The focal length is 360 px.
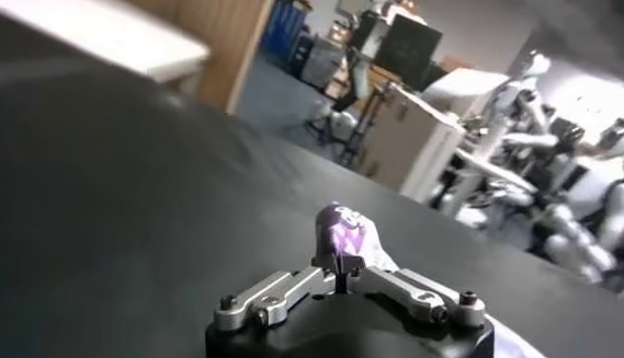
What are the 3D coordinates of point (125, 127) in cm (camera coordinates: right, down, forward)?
(-20.5, -5.7, 39.9)

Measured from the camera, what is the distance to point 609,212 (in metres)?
1.696

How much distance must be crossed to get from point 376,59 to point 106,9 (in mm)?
1651

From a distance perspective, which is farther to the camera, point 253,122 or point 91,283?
point 253,122

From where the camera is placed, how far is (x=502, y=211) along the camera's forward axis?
4.163 meters

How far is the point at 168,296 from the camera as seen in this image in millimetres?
235

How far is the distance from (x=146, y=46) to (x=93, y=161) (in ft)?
1.806

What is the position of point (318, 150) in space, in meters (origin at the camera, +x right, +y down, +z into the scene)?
(0.065, -0.269, 3.399)

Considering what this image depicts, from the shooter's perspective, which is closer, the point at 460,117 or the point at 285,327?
the point at 285,327

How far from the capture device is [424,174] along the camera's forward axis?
4.392 feet

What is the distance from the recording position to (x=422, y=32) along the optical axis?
6.883ft

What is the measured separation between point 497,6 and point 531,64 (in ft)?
15.361

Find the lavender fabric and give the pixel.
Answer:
(343, 229)

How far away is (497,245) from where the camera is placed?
61.3 cm

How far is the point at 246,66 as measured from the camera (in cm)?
102.2

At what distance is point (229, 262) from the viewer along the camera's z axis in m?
0.288

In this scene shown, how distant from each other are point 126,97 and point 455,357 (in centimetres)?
47.3
